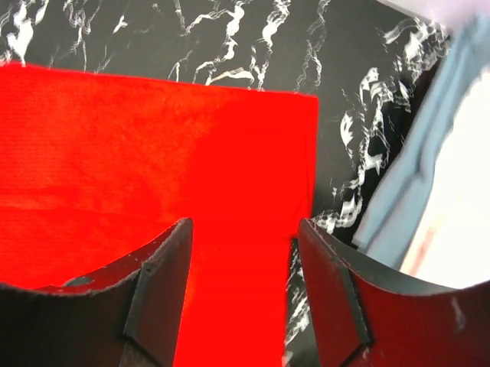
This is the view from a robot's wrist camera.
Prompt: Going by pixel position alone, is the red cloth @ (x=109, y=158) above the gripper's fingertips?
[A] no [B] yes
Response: [B]

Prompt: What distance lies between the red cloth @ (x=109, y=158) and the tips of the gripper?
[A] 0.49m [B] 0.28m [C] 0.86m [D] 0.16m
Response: [D]

